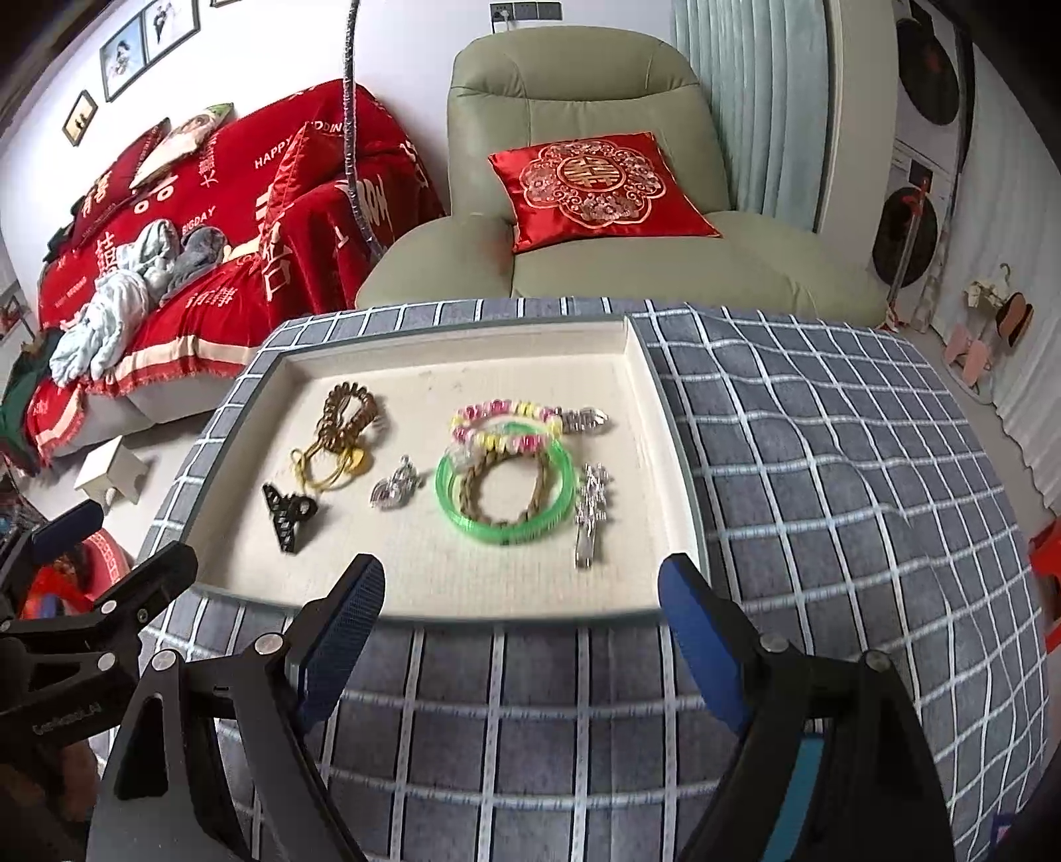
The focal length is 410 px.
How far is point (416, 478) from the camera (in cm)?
23.5
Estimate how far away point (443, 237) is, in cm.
67.4
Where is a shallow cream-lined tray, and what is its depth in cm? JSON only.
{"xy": [637, 372], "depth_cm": 26.9}
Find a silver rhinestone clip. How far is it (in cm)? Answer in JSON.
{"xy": [591, 518], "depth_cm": 20.7}
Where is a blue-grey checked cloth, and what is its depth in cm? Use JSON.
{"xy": [829, 465], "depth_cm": 21.3}
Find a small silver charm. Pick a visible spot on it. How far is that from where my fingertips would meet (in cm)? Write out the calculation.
Where the fingertips would meet: pixel (522, 565), depth ≈ 12.9 cm
Small silver charm: pixel (396, 492), depth ≈ 22.6 cm
Forward = object depth - fingertip depth = 22.6 - 12.9 = 9.7 cm
Right of the fingertips ≈ -7.1 cm
Down from the fingertips ≈ -1.4 cm
Distance = sqrt(forward^2 + right^2 + down^2) = sqrt(9.7^2 + (-7.1)^2 + (-1.4)^2) = 12.1 cm
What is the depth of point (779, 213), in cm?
78.5
